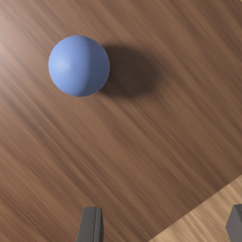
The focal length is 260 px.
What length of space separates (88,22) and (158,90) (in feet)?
0.248

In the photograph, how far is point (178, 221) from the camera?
0.740ft

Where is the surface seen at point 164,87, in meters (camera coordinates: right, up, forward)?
(0.034, 0.026, 0.203)

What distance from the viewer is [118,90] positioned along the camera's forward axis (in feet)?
0.682

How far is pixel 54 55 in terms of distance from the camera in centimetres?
17.0

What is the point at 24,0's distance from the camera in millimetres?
202

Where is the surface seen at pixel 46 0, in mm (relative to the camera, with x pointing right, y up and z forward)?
(-57, 93, 200)

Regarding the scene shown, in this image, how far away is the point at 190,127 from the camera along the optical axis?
207 millimetres

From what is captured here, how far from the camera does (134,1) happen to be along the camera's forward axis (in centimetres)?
19.3

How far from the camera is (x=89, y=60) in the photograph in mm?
167

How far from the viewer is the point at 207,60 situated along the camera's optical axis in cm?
19.6

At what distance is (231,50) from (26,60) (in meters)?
0.160

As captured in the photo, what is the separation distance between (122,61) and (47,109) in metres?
0.074

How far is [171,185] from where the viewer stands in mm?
219

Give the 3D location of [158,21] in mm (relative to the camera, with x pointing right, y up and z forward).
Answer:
(28, 75, 194)

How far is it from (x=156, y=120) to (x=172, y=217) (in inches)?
3.46

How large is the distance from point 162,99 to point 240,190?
100mm
